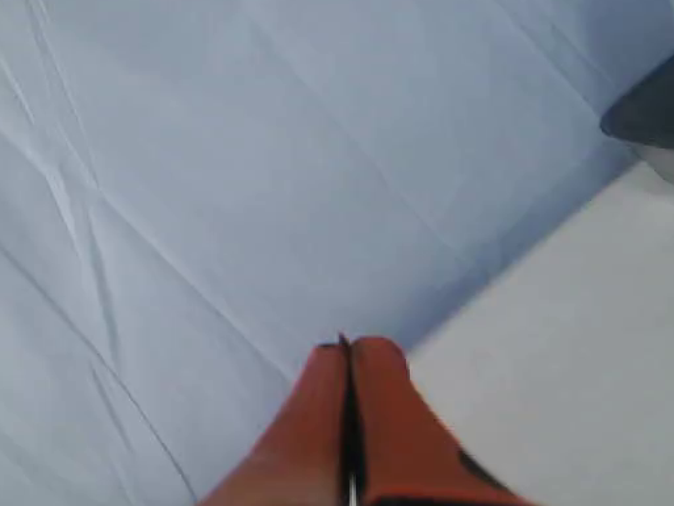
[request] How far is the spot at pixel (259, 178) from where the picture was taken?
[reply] 0.708 m.
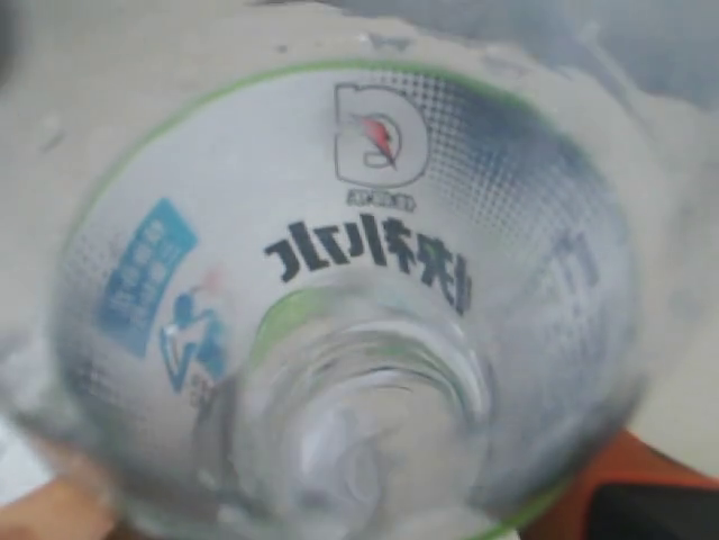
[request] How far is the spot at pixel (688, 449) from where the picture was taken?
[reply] 0.331 m.
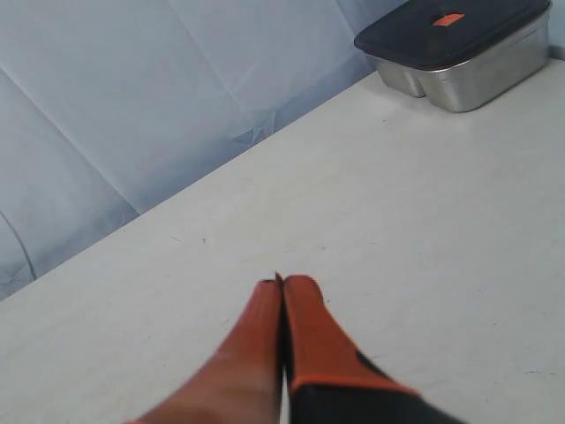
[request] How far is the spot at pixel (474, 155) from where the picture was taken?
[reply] 0.448 m.
